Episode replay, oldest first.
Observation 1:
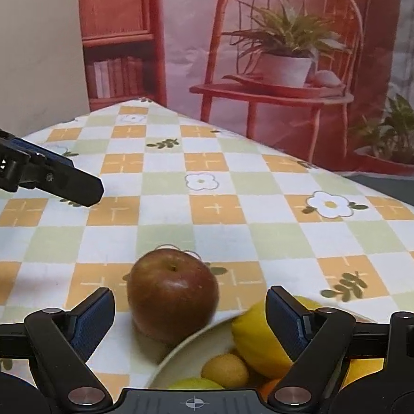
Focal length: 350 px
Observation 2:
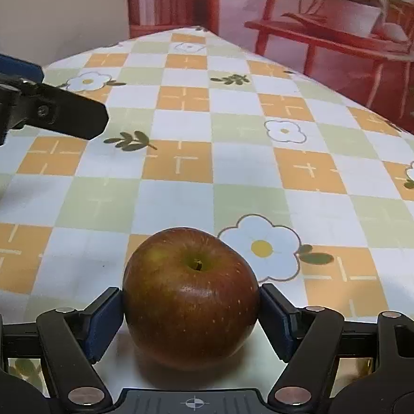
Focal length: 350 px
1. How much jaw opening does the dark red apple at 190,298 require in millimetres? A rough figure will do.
roughly 51 mm
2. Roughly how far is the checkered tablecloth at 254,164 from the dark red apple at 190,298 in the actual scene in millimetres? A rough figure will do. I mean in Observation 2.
About 190 mm apart.
